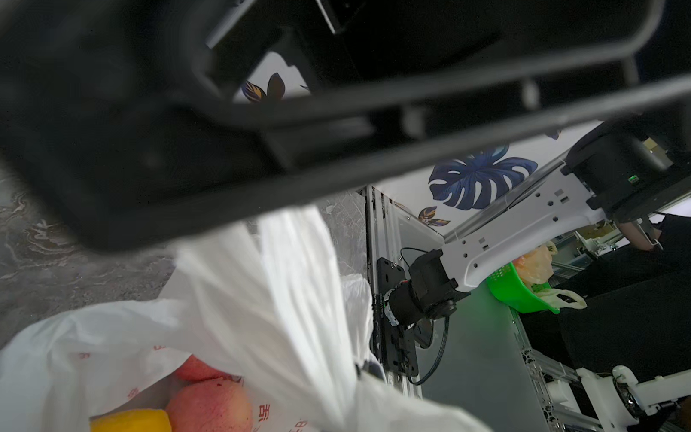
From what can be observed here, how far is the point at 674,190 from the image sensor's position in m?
0.250

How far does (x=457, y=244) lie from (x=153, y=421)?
37.6 centimetres

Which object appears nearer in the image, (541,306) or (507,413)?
(507,413)

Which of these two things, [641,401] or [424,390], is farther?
[641,401]

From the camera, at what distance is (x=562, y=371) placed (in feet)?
2.561

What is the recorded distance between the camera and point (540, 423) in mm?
615

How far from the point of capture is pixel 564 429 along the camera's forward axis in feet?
2.103

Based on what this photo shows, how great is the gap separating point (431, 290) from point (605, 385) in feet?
2.632

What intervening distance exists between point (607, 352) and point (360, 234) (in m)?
0.945

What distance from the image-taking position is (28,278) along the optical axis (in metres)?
0.265

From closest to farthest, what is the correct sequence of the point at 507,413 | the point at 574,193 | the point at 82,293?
the point at 82,293, the point at 574,193, the point at 507,413

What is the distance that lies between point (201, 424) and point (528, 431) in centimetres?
65.4

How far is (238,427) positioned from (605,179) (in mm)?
425

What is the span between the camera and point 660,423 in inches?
27.53

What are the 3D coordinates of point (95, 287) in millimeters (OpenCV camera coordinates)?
(-235, 63, 289)

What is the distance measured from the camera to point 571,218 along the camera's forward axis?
0.317 meters

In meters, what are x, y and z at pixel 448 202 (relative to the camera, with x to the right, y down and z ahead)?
(0.269, -0.034, 0.734)

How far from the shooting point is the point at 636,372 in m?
0.798

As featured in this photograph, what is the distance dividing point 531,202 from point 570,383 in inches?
31.19

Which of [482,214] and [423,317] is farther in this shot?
[482,214]

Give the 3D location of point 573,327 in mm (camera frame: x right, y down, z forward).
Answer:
(829, 379, 989)

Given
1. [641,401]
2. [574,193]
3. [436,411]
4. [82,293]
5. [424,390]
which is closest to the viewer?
[436,411]

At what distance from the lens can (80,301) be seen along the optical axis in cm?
27.7
